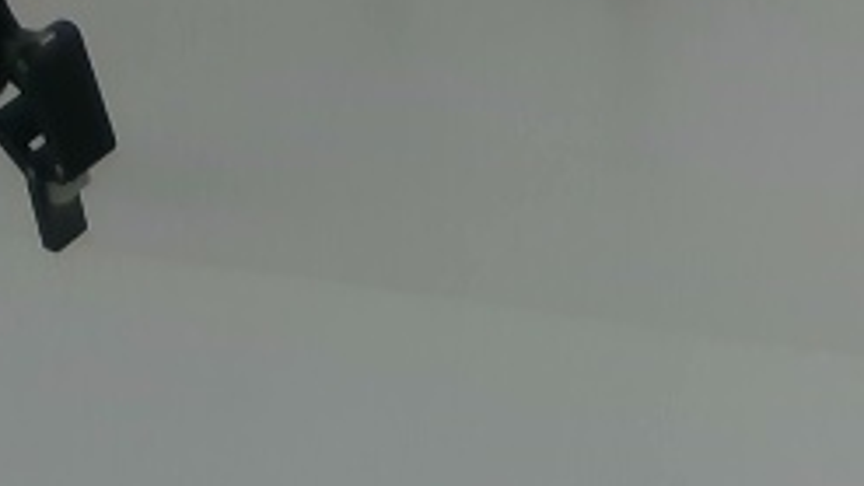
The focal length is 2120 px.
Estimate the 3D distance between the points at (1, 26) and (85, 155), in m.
0.061
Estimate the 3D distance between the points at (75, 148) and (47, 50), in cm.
4.4
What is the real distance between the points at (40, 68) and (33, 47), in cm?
0.8
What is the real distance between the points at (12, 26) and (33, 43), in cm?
2.7
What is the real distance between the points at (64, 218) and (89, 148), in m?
0.040
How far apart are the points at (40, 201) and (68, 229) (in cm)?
1.7
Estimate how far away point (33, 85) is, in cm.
83.1
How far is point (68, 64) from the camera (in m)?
0.837
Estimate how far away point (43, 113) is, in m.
0.838
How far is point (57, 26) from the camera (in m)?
0.833
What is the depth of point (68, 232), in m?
0.887
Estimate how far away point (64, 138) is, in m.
0.843
